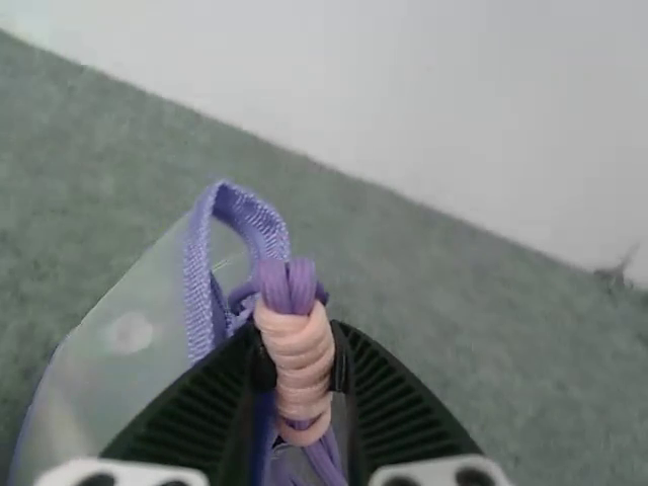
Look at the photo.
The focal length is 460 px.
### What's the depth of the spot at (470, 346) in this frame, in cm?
about 39.4 centimeters

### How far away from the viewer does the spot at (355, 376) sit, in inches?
about 4.1 inches

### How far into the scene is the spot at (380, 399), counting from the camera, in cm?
about 9.5 centimeters

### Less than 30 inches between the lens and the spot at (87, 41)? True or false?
true

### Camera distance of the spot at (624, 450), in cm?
about 38.7 centimeters

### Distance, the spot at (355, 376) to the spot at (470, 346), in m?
about 0.317 meters

